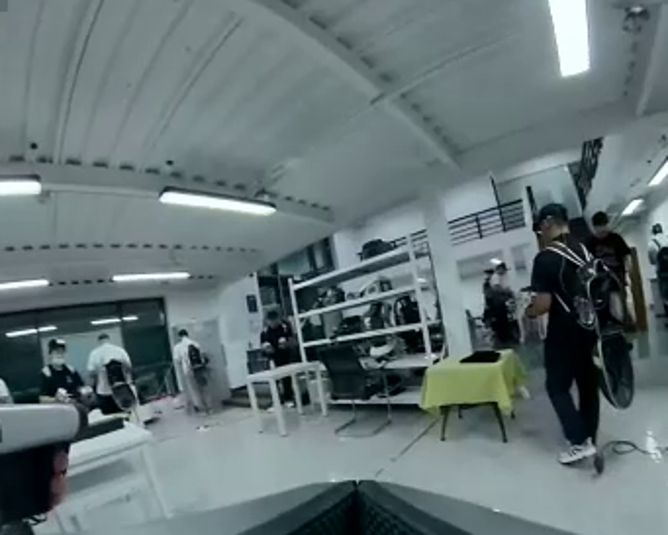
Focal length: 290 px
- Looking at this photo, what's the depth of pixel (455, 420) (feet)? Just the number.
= 9.1
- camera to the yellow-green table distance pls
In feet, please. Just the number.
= 7.2
